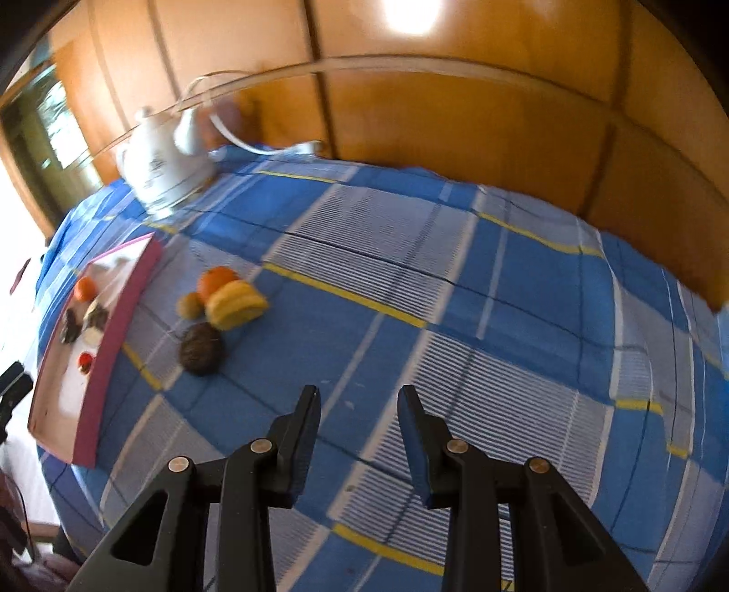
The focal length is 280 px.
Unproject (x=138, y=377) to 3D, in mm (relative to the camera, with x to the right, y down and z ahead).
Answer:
(-210, 57, 202)

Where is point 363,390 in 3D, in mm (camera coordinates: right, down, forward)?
(3, 49, 188)

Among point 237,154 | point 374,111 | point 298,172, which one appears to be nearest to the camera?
point 374,111

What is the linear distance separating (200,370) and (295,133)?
0.398 metres

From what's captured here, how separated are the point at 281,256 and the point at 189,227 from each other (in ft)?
0.579

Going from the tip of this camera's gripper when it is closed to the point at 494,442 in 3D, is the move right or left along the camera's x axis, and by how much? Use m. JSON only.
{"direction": "right", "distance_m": 0.088}

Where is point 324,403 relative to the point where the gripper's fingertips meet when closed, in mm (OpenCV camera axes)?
(-25, 22, 55)

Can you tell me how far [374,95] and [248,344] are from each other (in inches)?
13.52

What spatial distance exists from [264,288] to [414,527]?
22.6 cm

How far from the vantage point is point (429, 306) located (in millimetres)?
217

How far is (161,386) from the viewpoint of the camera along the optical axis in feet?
0.647

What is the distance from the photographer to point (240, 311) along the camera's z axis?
204mm

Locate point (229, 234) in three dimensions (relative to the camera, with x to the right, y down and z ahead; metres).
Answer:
(-0.152, -0.099, 0.297)

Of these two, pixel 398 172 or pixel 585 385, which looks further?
pixel 398 172

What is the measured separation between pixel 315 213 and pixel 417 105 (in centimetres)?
19.7

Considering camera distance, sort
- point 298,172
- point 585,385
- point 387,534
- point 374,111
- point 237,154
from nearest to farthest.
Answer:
1. point 387,534
2. point 585,385
3. point 374,111
4. point 298,172
5. point 237,154

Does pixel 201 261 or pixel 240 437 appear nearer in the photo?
pixel 240 437

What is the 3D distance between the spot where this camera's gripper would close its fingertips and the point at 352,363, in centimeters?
7.0

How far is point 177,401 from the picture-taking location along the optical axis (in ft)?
0.622

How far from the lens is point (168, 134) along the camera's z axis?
282 mm

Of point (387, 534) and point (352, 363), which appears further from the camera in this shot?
point (352, 363)

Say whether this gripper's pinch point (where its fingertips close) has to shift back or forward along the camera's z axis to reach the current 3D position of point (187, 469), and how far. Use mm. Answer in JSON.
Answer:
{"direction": "back", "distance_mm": 69}

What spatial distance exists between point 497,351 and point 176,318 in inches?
11.39

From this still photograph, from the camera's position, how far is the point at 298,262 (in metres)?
0.260

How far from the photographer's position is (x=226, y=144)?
459 mm

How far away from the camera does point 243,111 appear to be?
1.226ft

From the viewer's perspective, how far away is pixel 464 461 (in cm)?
6.6
